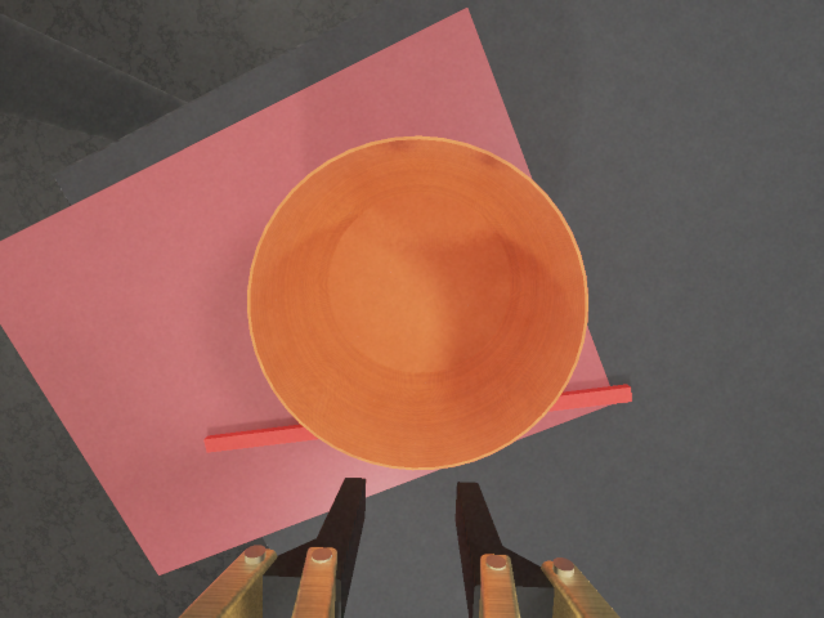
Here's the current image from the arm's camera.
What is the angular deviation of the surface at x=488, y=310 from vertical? Around 90 deg
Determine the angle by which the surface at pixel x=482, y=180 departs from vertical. Around 12 deg
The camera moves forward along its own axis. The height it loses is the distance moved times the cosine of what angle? Around 12 deg
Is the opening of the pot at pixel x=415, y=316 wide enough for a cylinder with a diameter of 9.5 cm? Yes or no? Yes
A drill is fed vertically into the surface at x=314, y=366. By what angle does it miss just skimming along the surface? Around 11 deg
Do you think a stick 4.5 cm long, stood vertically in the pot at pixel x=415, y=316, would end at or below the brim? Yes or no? Yes
